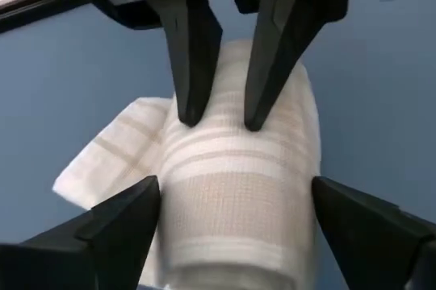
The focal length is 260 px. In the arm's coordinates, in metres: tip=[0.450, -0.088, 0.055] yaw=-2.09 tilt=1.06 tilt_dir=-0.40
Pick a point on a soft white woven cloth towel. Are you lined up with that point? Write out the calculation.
Soft white woven cloth towel: pixel (235, 193)
Where the gripper would land if it went straight down: (237, 193)
Offset right in the image ≈ 0.000 m
Offset up in the image ≈ -0.008 m
Image right, in the arm's axes = (cos(yaw), sin(yaw)) = (cos(-2.09), sin(-2.09)) = (-0.496, -0.868)
Image up, in the arm's axes = (-sin(yaw), cos(yaw)) = (0.868, -0.496)
Move = offset right × image right + offset up × image up = 0.000 × (-0.496, -0.868) + (-0.008) × (0.868, -0.496) = (-0.007, 0.004) m
Goal = tip + move = (0.450, -0.088) + (-0.007, 0.004) = (0.443, -0.084) m
Length of the move = √((-0.007)² + 0.004²) = 0.008 m
Lined up (within 0.02 m)? 0.008 < 0.02, so yes
